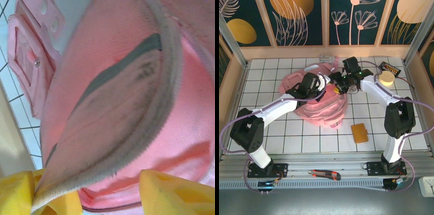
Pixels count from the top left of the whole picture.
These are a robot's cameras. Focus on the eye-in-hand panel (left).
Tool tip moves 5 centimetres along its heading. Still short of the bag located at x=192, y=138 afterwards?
no
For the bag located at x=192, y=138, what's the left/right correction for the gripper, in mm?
right: 75 millimetres
